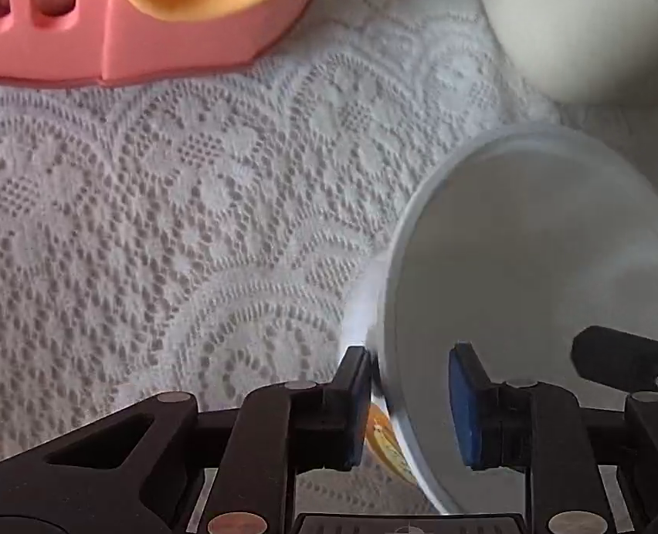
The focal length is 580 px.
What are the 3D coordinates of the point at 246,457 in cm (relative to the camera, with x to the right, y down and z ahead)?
(-1.2, 2.8, 8.1)

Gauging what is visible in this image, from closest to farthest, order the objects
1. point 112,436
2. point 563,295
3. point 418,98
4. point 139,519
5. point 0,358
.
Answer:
point 139,519 → point 112,436 → point 0,358 → point 563,295 → point 418,98

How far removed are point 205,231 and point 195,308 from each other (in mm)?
28

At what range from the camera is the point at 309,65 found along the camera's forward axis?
0.235 m

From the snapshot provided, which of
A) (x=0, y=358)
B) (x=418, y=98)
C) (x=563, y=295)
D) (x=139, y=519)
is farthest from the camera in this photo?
(x=418, y=98)

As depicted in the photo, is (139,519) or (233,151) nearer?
(139,519)

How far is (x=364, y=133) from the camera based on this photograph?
0.237 meters

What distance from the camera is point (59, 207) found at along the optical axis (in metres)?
0.187

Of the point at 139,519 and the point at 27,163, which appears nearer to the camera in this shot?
the point at 139,519

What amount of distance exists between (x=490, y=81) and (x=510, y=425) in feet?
0.697

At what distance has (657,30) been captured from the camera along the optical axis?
0.699ft

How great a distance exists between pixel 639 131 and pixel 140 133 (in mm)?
280

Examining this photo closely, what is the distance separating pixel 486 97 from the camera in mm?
264

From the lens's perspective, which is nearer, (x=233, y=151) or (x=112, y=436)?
(x=112, y=436)

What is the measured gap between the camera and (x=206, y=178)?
20.9cm

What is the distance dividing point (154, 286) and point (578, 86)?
22.5cm

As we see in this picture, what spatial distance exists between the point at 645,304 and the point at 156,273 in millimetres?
179

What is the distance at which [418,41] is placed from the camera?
0.262 meters

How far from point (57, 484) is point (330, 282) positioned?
0.154 meters

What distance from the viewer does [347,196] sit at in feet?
0.747

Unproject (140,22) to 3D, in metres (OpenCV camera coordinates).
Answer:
(-0.059, -0.072, 0.158)

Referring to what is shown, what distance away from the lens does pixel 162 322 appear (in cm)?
19.0

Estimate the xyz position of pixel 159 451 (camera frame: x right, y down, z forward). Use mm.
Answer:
(-25, 27, 80)
